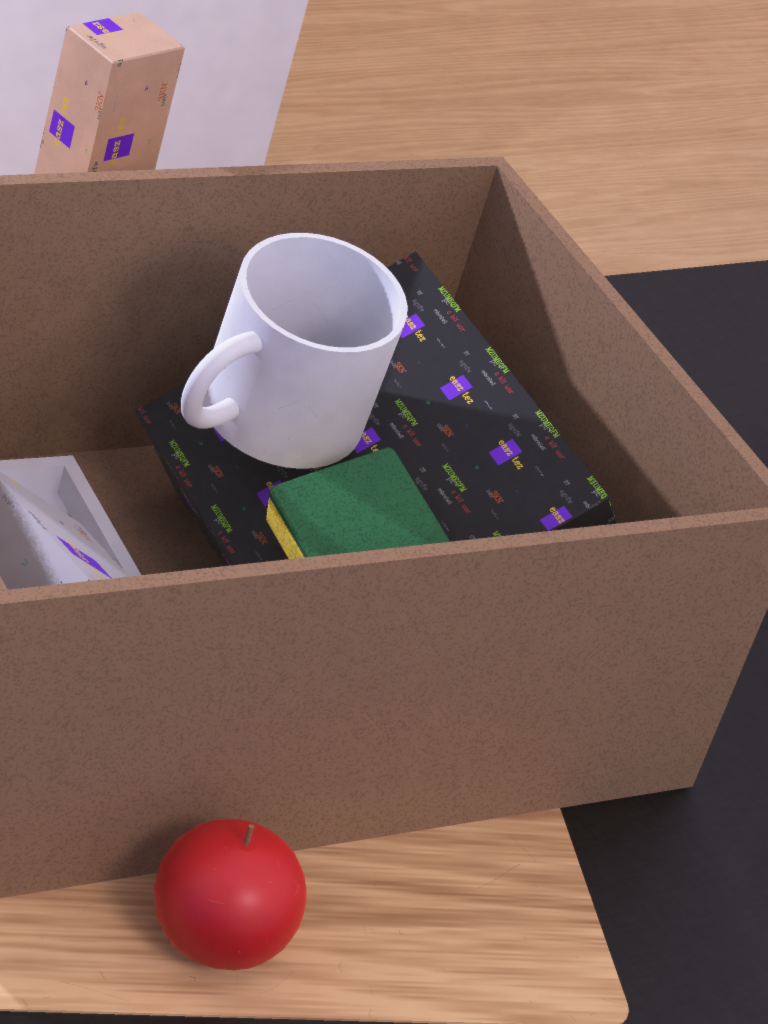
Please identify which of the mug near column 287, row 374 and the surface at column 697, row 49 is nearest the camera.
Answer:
the mug near column 287, row 374
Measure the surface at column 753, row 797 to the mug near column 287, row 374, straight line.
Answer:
roughly 32 centimetres
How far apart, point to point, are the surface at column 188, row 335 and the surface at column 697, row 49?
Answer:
roughly 288 centimetres
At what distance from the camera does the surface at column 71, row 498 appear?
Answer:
roughly 156 centimetres
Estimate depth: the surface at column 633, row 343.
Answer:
roughly 152 centimetres
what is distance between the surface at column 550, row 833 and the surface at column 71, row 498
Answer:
roughly 30 centimetres
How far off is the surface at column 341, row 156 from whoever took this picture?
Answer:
roughly 387 centimetres
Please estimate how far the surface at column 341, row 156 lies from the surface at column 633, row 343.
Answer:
roughly 239 centimetres
